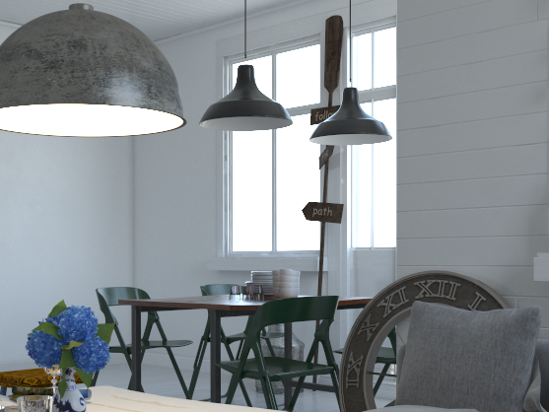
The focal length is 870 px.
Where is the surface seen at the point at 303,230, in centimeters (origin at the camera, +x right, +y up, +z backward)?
(27, -24, -851)

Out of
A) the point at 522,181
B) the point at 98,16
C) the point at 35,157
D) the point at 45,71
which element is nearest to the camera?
the point at 45,71

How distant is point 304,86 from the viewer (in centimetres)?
858

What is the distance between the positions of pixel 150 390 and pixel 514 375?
4730mm

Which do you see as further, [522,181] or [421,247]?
[421,247]

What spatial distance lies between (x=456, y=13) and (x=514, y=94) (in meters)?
0.56

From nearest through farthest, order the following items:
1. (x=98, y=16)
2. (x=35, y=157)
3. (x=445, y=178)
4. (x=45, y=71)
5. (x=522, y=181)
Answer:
1. (x=45, y=71)
2. (x=98, y=16)
3. (x=522, y=181)
4. (x=445, y=178)
5. (x=35, y=157)

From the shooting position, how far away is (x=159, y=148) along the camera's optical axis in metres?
9.89

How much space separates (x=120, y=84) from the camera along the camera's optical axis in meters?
2.25

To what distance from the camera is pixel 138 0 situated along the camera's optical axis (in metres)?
8.44

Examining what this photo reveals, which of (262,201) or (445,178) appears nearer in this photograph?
(445,178)

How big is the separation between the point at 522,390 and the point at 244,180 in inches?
221

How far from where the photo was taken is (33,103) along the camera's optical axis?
220 cm

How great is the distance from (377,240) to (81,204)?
11.6 ft

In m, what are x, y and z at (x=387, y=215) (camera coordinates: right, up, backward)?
(0.99, -0.09, -7.86)

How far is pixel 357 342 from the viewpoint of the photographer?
16.1 ft

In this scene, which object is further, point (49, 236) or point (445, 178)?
point (49, 236)

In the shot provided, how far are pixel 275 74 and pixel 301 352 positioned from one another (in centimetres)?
281

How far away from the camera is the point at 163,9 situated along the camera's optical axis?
28.7ft

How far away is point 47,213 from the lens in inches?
366

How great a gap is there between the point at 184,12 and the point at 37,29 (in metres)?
6.75

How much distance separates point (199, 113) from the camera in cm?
947

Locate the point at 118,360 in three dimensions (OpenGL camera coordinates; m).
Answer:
(-1.79, -1.77, -9.87)
